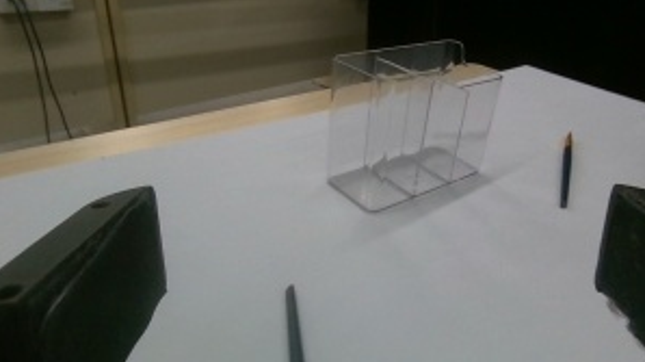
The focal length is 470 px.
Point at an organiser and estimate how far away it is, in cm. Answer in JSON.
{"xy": [414, 100], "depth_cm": 31.2}
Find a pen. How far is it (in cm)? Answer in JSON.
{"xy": [568, 146], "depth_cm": 44.6}
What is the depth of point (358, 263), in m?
0.293
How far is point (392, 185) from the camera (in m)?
0.340
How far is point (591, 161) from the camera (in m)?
0.437
